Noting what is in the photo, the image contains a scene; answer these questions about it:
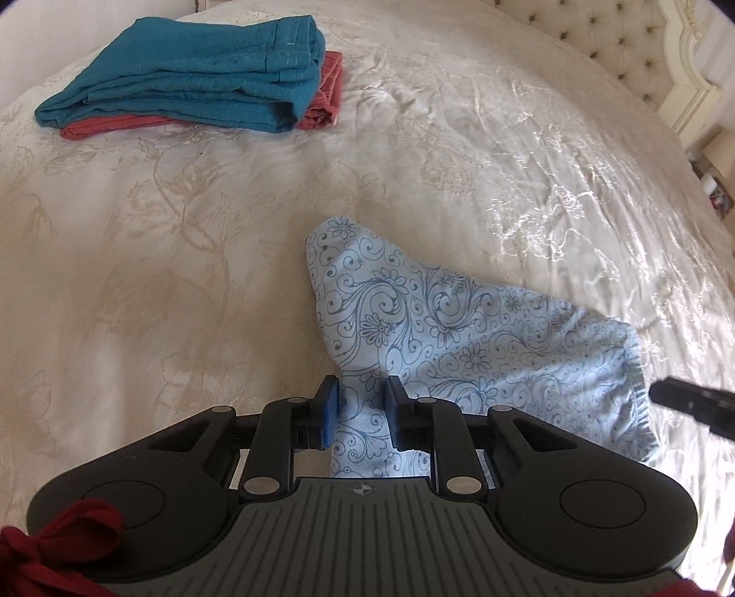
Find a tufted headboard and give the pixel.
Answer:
(597, 46)

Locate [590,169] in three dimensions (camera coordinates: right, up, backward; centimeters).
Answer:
(37.3, 22.7, -43.6)

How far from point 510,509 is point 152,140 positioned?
14.20 inches

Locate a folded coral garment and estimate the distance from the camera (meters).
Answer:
(325, 92), 0.331 meters

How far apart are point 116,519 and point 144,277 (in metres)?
0.18

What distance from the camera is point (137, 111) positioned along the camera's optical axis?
23.6cm

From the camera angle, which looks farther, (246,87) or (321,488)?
(246,87)

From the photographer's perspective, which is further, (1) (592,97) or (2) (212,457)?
(1) (592,97)

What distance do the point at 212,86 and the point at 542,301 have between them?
322 millimetres

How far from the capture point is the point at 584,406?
0.19 m

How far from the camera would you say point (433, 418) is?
0.09 meters

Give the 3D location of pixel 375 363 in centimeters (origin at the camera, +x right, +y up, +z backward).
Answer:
(0.7, -2.5, -16.0)

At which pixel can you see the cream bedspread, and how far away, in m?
[160, 284], 0.186 m

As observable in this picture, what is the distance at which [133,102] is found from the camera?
0.749ft

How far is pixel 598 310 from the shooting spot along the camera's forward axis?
271 millimetres

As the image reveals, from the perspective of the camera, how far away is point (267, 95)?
253mm

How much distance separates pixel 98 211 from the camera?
0.647 ft

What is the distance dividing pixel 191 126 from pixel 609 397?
43.2cm

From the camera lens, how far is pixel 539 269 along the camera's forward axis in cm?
27.0

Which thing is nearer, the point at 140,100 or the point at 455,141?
the point at 140,100
